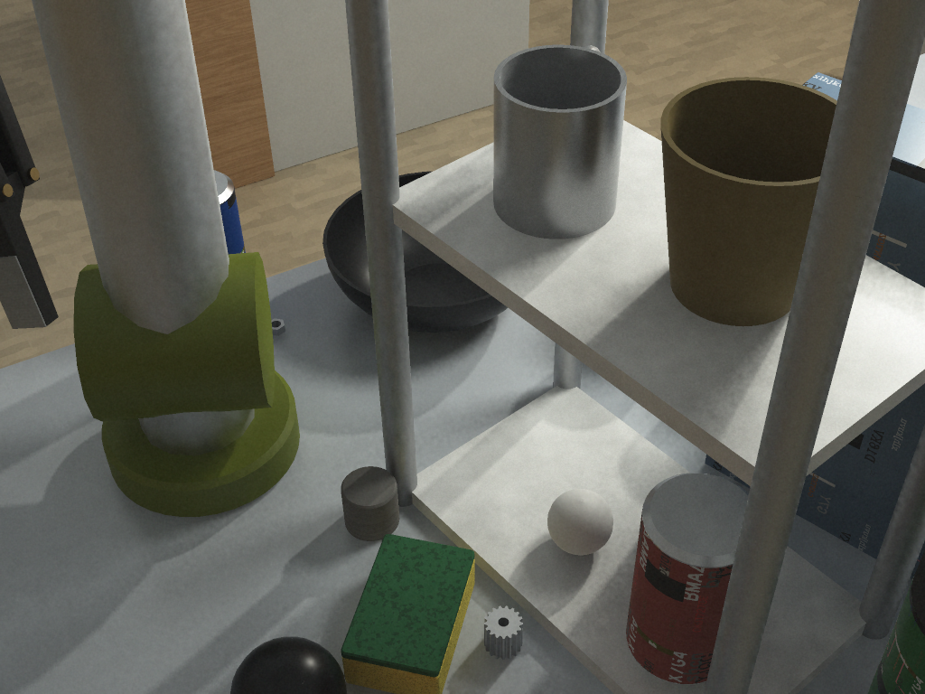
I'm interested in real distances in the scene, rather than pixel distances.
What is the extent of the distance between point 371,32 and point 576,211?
13.9 cm

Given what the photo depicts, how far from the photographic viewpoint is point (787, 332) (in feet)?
1.473

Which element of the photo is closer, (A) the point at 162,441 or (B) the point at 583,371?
(A) the point at 162,441

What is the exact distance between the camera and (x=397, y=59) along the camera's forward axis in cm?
257.5

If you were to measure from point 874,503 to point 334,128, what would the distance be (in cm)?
200.2

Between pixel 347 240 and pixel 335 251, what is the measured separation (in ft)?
0.079

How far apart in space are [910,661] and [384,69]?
1.304ft

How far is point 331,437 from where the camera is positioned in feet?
2.890

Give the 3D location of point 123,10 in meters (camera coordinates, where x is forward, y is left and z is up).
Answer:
(0.627, 0.178, 0.177)

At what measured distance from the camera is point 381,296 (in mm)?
703

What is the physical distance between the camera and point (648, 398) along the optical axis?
55.4cm

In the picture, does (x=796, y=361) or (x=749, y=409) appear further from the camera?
(x=749, y=409)

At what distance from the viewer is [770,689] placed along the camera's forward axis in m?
0.708

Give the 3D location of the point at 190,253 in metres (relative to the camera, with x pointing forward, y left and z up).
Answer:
(0.726, 0.166, 0.057)

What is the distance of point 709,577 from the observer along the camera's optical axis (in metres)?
0.635

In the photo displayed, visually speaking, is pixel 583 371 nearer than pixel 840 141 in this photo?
No

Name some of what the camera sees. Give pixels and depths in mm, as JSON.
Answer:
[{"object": "sponge", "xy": [409, 616], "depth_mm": 723}, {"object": "cup", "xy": [735, 218], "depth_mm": 528}]

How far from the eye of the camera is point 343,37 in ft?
8.128
